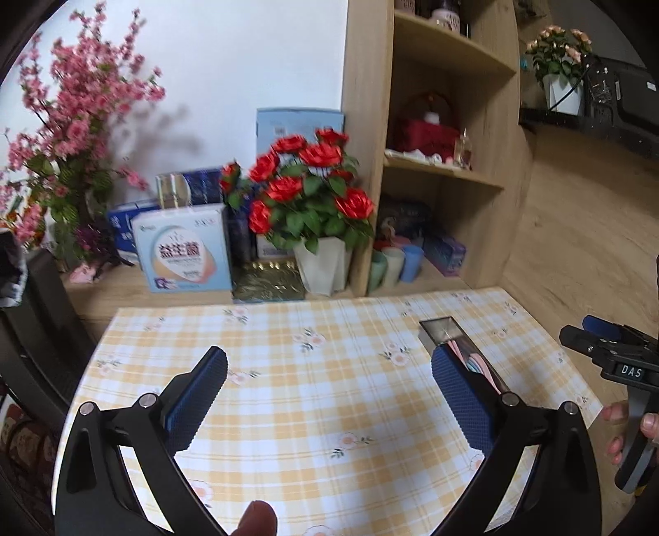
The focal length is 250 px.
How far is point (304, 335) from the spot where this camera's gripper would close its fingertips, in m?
0.411

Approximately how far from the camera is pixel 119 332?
1.477 ft

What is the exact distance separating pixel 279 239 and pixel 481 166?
67.1 cm

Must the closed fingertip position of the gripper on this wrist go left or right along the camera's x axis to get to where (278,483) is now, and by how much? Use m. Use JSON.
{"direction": "left", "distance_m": 0.067}

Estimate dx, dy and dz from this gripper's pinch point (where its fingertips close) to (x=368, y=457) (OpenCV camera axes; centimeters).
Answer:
(6.0, 23.5, 17.0)

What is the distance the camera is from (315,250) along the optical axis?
527mm

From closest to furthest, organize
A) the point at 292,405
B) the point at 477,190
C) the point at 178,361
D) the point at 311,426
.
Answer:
the point at 311,426
the point at 292,405
the point at 178,361
the point at 477,190

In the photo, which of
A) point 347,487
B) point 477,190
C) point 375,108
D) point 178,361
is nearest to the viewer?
point 347,487

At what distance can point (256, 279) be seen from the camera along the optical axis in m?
0.752

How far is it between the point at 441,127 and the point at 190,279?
2.924ft

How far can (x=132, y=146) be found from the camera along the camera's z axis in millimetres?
639

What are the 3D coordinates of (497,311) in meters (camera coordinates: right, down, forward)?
(0.508, 0.111, 0.630)

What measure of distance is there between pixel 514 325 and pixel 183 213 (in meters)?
0.952

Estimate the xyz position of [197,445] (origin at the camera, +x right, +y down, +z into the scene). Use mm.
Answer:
(-200, 261, 284)

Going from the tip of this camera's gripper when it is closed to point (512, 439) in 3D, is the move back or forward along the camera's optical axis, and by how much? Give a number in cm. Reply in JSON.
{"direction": "back", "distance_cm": 8.4}

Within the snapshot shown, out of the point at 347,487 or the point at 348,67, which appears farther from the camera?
the point at 348,67

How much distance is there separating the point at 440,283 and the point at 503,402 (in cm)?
80.0

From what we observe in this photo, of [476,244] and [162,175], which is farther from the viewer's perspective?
[476,244]

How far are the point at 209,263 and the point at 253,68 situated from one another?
0.656m

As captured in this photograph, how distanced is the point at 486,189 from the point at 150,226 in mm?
986

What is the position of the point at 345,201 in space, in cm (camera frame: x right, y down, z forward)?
(3.5, -14.2, 48.4)

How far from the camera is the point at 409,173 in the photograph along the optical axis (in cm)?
86.6

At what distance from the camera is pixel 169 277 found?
0.630 metres

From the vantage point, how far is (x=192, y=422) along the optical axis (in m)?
0.072

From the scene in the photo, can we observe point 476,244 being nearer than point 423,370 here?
No

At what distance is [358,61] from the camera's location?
1.687ft

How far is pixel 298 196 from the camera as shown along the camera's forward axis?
17.89 inches
